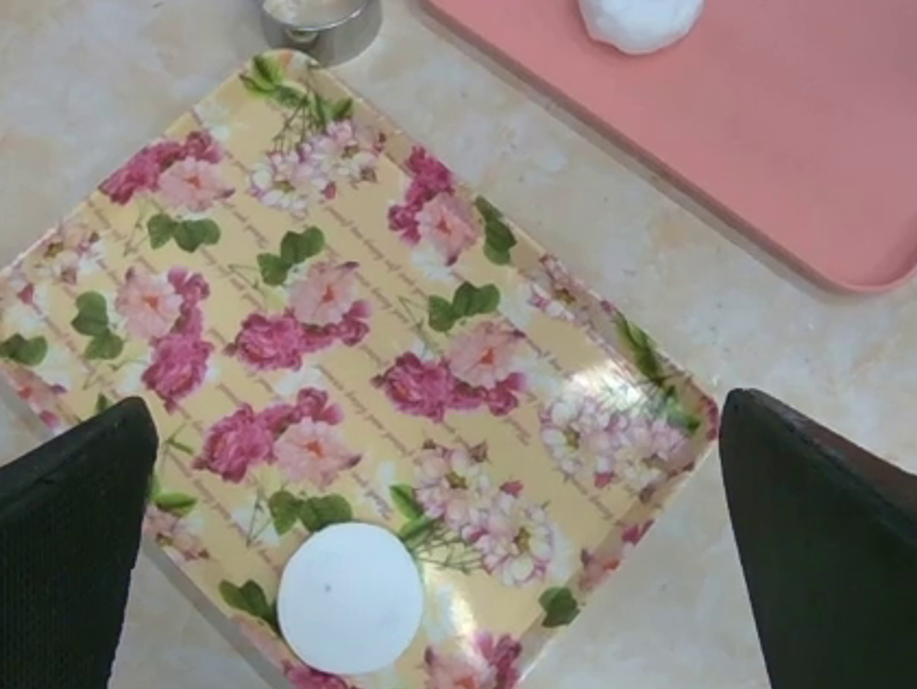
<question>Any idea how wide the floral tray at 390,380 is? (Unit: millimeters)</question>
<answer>approximately 299 millimeters</answer>
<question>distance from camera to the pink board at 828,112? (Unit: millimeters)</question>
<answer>approximately 490 millimeters</answer>
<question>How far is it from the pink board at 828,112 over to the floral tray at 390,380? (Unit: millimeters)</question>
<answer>approximately 268 millimeters</answer>
